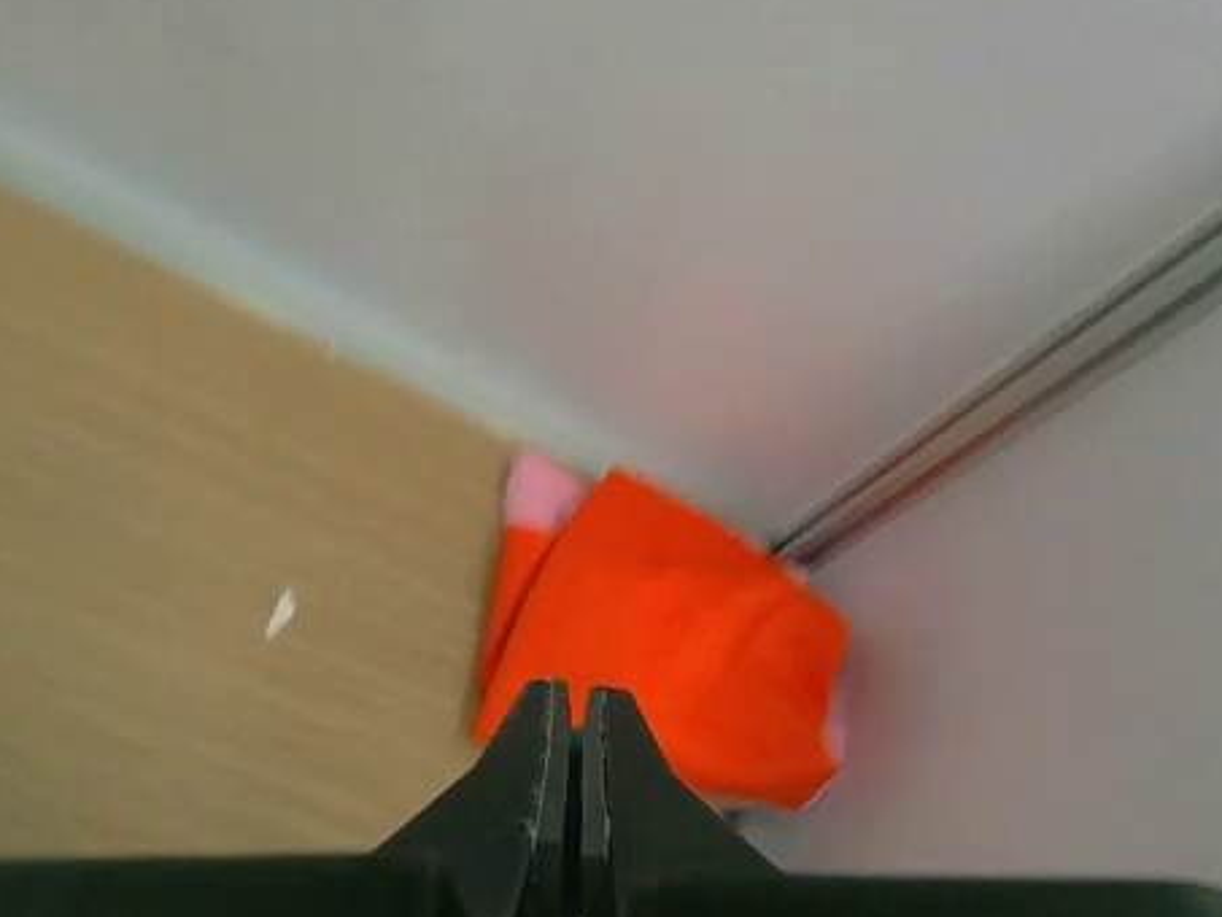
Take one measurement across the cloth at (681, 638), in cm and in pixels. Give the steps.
Physical span ≈ 21.5 cm
Edges: (494, 590), (838, 679)
Apparent span = √((838 - 494)² + (679 - 590)²) = 355 px
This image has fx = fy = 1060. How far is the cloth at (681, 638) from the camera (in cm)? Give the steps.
Depth = focal length · physical span / apparent span = 1060 · 21.5 / 355 = 64.2 cm
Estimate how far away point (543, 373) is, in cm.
72.5
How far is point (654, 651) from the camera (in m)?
0.62
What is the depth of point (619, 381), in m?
0.72
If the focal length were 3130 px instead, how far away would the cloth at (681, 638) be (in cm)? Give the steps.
Depth = focal length · physical span / apparent span = 3130 · 21.5 / 355 = 189.6 cm
